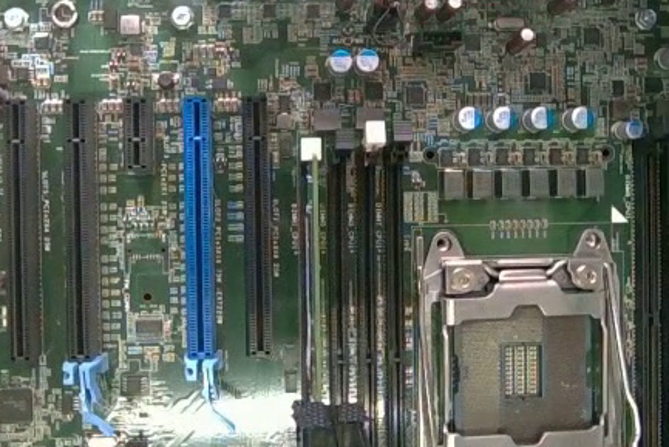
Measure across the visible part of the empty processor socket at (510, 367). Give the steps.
Physical size: about 7.2 cm
Endpoints: (426, 368), (615, 366)
Size in pixels = sqrt((615 - 426)^2 + (368 - 366)^2) = 189 px
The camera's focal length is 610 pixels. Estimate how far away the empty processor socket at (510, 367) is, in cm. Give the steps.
Distance from the camera = focal length * physical size / size in pixels = 610 * 7.2 / 189 = 23.2 cm
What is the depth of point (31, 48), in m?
0.216
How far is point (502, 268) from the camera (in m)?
0.221
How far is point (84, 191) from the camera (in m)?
0.212
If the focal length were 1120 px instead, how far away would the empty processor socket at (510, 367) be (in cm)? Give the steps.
Distance from the camera = focal length * physical size / size in pixels = 1120 * 7.2 / 189 = 42.7 cm
